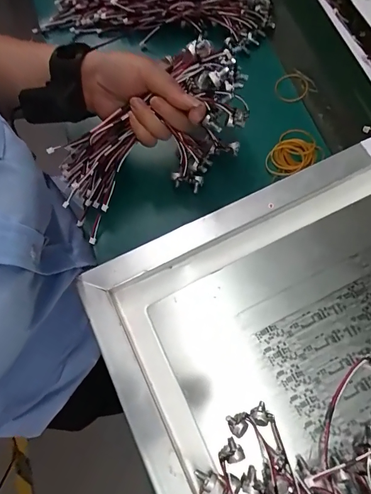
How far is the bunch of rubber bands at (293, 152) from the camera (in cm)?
43.9
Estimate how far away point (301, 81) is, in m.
0.479
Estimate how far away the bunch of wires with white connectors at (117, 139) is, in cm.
40.2
